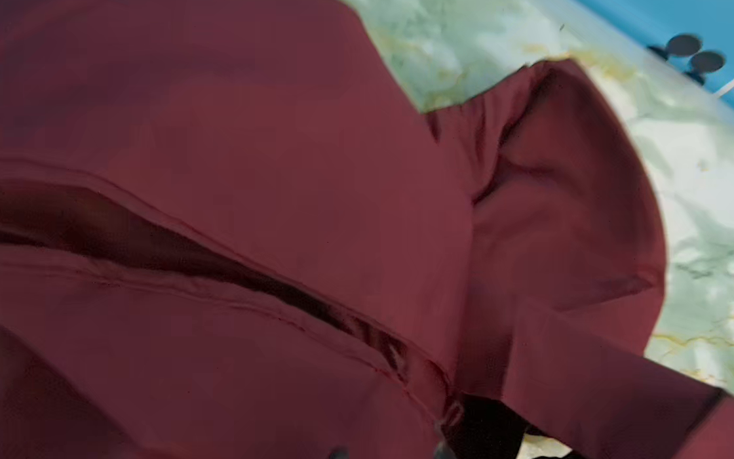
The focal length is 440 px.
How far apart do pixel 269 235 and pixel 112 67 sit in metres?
0.065

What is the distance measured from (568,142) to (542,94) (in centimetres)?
2.8

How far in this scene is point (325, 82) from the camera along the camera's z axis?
14.3 centimetres

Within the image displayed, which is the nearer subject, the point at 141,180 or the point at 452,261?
the point at 141,180

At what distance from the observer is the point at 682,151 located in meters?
0.286

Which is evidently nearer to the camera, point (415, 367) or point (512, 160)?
point (415, 367)

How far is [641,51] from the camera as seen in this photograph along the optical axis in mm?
298

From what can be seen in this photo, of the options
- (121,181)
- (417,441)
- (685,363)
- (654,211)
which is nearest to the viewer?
(121,181)

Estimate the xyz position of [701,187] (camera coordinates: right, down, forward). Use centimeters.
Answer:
(22.4, -2.6, 28.6)

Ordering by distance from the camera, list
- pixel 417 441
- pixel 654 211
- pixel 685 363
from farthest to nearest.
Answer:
pixel 685 363, pixel 654 211, pixel 417 441

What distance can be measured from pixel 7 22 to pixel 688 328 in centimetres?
35.8

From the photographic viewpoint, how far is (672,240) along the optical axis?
276 mm

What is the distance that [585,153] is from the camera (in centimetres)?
22.8

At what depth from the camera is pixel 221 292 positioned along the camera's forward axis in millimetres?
134

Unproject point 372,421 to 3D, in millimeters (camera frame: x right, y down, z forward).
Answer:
(2, 54, 135)

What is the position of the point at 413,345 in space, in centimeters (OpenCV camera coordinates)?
(1.5, 3.4, 13.8)

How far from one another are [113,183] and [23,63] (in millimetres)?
46

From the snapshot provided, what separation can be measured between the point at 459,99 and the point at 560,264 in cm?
10.4

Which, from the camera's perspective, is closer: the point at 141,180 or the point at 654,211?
the point at 141,180

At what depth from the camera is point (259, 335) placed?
0.438 feet

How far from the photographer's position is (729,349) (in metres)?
0.275

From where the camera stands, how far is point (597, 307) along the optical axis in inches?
8.42

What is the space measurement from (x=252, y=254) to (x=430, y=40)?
0.182 metres
